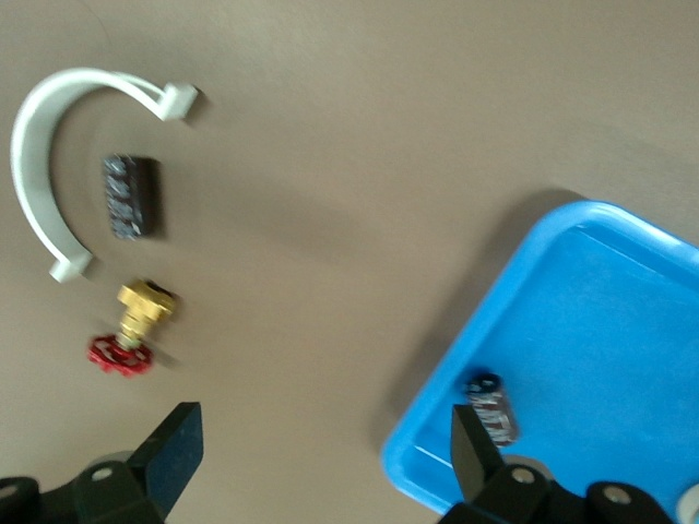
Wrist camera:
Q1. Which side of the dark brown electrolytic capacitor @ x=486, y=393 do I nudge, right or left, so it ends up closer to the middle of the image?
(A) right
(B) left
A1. A

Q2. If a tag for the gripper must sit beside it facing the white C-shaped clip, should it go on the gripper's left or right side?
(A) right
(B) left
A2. B

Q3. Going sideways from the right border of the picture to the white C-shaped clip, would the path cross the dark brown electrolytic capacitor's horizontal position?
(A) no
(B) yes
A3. B

